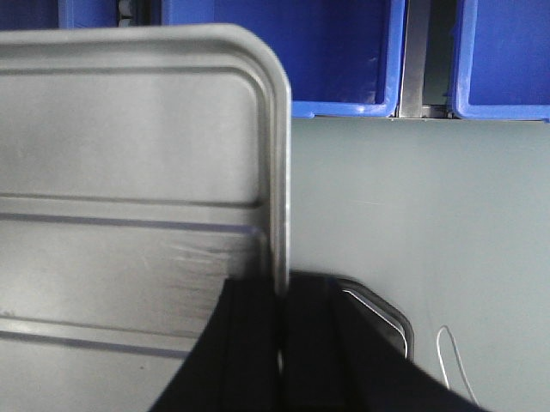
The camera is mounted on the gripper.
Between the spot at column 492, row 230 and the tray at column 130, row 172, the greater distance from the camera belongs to the spot at column 492, row 230.
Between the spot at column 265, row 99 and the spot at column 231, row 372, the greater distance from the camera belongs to the spot at column 265, row 99.
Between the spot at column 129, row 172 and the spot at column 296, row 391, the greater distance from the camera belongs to the spot at column 129, row 172.
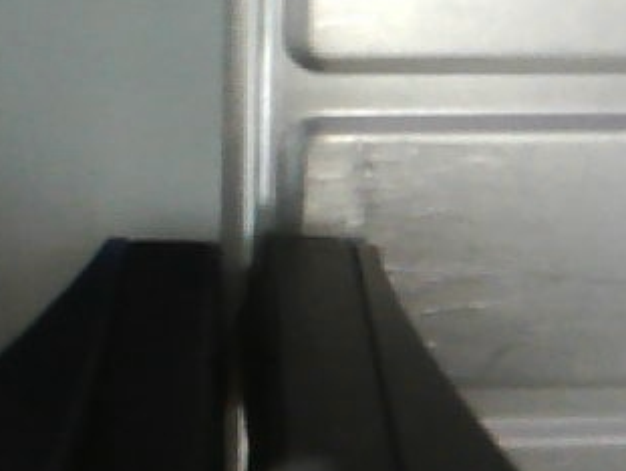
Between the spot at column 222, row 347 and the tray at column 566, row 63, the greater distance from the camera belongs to the tray at column 566, row 63.
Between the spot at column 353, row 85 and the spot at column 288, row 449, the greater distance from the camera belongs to the spot at column 353, row 85.
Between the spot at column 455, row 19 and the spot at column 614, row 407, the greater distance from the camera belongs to the spot at column 614, row 407.
